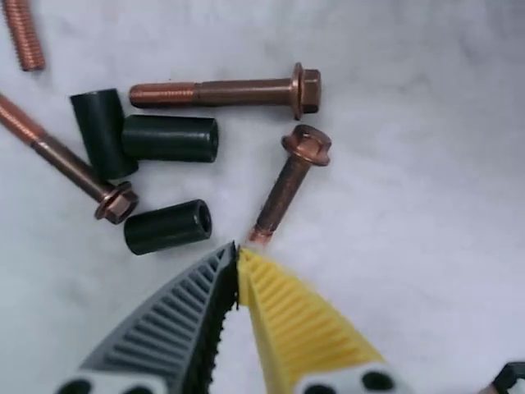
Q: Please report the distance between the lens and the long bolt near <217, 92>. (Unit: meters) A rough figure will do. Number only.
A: 0.13
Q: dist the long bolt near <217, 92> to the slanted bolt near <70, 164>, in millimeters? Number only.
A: 68
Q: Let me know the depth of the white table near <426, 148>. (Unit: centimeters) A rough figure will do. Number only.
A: 15
